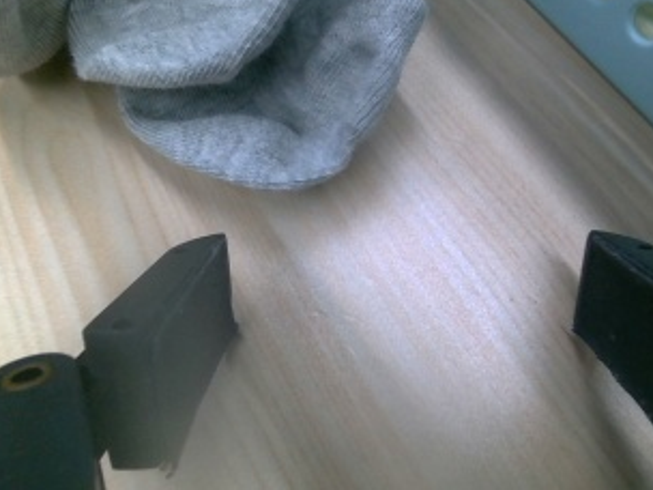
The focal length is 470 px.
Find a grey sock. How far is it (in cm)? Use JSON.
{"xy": [267, 130], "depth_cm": 10.6}
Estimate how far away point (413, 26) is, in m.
0.097
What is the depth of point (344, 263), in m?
0.109
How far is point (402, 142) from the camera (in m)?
0.119
